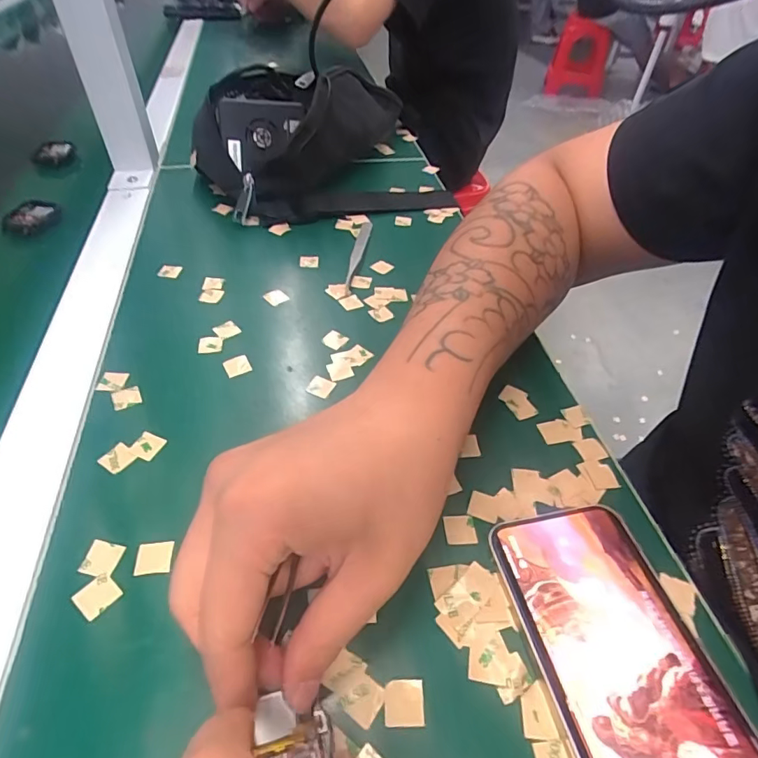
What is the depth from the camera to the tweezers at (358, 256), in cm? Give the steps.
Edges: (368, 220), (345, 290)
True size parallel to the image plane ≈ 6.3 cm
Size in pixels = sqrt((368 - 345)^2 + (290 - 220)^2) = 74 px
Focal length ≈ 480 px
Distance = focal length * true size / size in pixels = 480 * 6.3 / 74 = 40.9 cm
